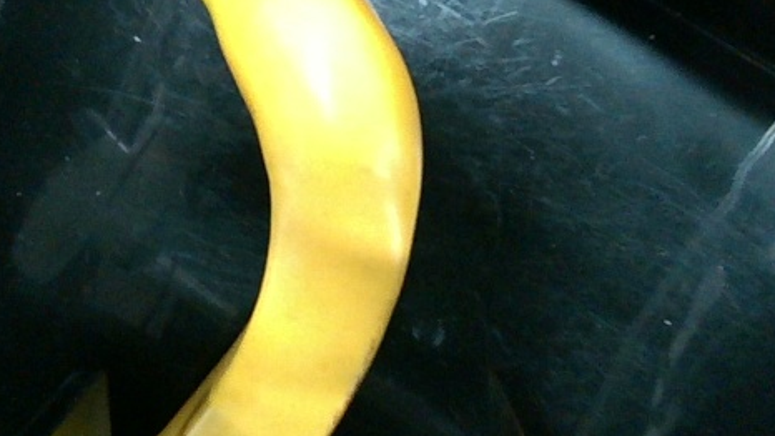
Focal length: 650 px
Prompt: Relative to the box @ (604, 148), is the gripper positioned on the left or the right in this image?
Response: Left

Prompt: Which direction, right or left, gets the banana @ (321, 232) over to the box @ (604, 148)?
Response: Right

Prompt: From what you can see on screen, is the box @ (604, 148) up or down from the banana @ (321, 232)?
Response: Up

